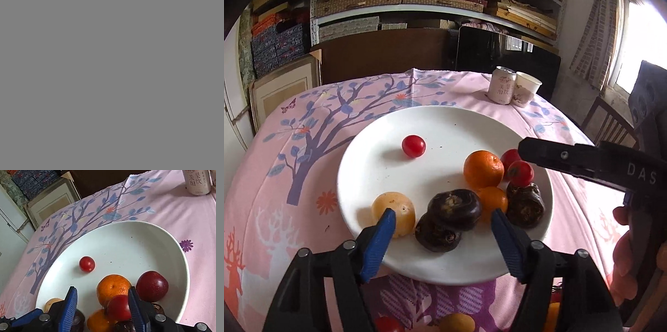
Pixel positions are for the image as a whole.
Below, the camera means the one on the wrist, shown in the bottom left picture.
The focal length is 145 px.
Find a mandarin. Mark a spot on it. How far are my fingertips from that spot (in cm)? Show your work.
Where the fingertips would meet: pixel (103, 293), depth ≈ 12.9 cm
Mandarin: pixel (113, 287), depth ≈ 16.9 cm
Forward = object depth − fingertip depth = 16.9 − 12.9 = 4.0 cm
Right of the fingertips ≈ 1.2 cm
Down from the fingertips ≈ 0.4 cm
Distance = √(forward² + right² + down²) = √(4.0² + 1.2² + 0.4²) = 4.2 cm
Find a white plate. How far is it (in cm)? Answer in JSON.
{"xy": [148, 244], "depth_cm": 22.8}
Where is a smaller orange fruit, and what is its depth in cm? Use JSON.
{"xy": [99, 322], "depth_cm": 15.5}
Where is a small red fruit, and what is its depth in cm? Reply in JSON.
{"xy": [118, 308], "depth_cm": 13.6}
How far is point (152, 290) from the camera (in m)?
0.15
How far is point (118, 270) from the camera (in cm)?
23.5
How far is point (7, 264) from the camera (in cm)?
115.2
